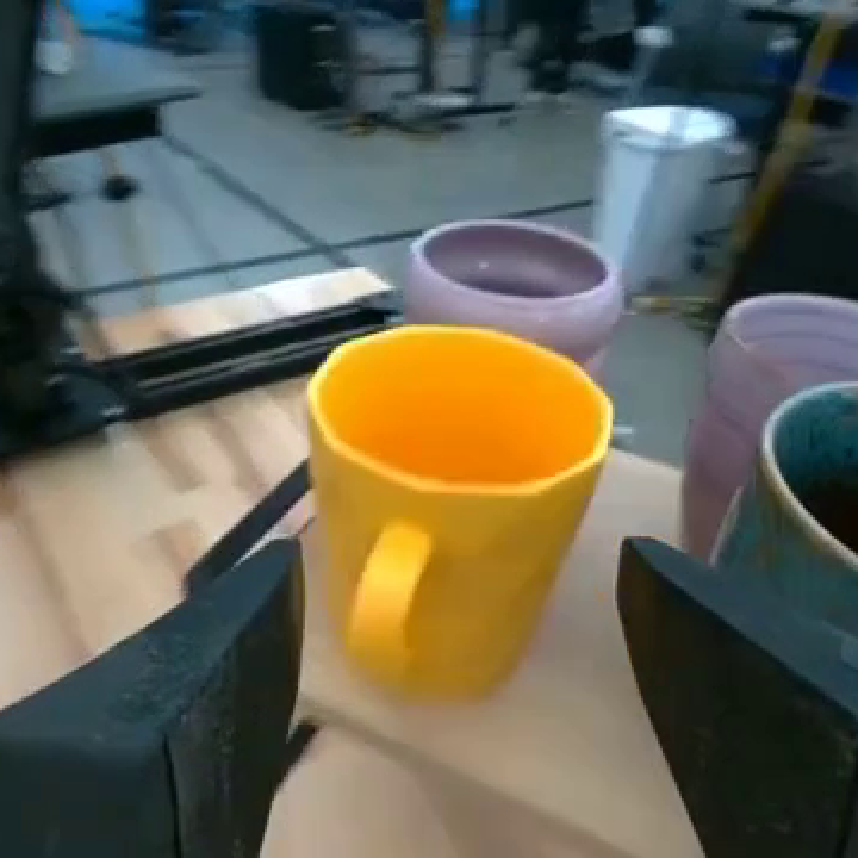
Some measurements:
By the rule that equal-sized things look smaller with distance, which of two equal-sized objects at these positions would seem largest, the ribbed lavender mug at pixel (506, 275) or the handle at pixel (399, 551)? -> The handle.
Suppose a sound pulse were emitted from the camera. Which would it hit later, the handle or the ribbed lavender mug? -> The ribbed lavender mug.
